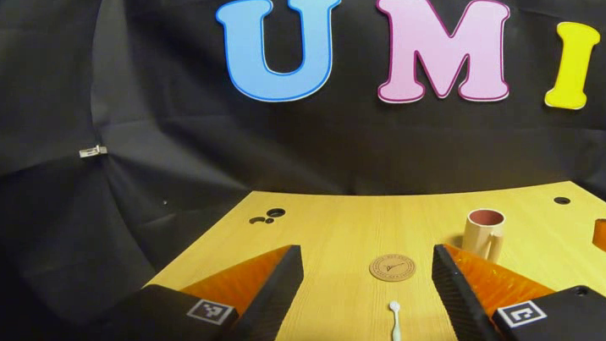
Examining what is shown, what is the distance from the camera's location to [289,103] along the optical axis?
2.271 ft

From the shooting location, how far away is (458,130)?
2.041 feet

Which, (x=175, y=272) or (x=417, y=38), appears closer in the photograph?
(x=175, y=272)

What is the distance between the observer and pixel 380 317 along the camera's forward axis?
13.39 inches

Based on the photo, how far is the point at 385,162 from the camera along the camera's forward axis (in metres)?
0.718

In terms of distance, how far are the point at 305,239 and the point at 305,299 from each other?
0.195m

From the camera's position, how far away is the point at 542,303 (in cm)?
5.9

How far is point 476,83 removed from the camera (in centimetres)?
54.5

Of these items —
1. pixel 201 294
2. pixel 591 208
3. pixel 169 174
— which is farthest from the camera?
pixel 169 174

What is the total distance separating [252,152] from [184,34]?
1.458ft

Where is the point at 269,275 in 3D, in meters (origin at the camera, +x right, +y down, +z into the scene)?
(-0.019, 0.059, 0.127)

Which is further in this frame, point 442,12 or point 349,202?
point 349,202

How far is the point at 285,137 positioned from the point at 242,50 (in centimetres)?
29.1

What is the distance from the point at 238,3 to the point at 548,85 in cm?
90.4

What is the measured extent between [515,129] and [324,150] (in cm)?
54.5

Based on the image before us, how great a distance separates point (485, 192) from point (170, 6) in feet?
3.740

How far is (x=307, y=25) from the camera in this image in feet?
1.884

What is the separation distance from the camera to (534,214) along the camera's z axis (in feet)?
1.560

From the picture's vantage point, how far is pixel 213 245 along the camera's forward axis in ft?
1.869

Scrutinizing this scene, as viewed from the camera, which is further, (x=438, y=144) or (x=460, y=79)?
(x=438, y=144)

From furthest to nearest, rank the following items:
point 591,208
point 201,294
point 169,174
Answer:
point 169,174 → point 591,208 → point 201,294

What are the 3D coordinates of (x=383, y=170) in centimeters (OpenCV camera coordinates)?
(22.3, 0.3, 72.9)

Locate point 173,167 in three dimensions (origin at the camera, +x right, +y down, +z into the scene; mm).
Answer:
(-406, 6, 776)
